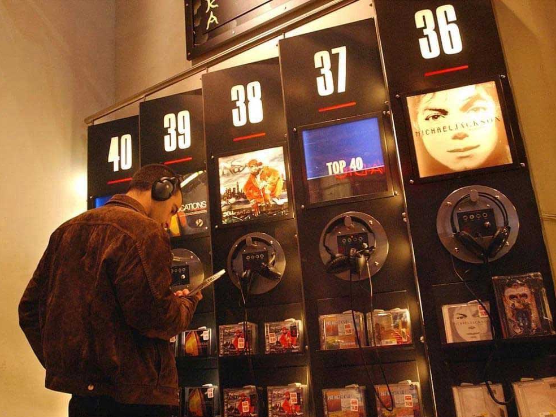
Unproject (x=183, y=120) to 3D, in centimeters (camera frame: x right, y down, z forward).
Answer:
(-63, -58, 347)

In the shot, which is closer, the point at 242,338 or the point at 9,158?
the point at 242,338

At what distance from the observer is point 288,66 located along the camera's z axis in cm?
298

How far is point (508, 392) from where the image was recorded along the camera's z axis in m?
2.25

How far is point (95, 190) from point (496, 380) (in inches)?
113

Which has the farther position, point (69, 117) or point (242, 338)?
point (69, 117)

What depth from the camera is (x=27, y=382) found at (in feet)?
10.8

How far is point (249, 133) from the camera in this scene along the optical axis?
123 inches

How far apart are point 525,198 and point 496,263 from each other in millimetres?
326

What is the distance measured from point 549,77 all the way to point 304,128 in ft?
4.38

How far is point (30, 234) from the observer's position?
3.53 metres

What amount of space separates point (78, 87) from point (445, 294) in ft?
10.9

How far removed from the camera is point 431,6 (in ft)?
8.90

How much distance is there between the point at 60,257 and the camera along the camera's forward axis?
209 cm

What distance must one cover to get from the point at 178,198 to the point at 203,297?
86 cm

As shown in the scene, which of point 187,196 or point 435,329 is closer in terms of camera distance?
point 435,329

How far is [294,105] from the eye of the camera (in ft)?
9.54

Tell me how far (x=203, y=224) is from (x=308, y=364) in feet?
3.58

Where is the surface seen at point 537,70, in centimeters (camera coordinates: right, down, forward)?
(137, -73, 277)

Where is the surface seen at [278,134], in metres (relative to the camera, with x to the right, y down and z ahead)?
(0.00, -0.43, 3.06)

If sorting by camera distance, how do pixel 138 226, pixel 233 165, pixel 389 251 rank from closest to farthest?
pixel 138 226
pixel 389 251
pixel 233 165

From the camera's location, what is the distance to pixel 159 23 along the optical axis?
15.0ft

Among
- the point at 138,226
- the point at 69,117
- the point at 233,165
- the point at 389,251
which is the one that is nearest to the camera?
the point at 138,226
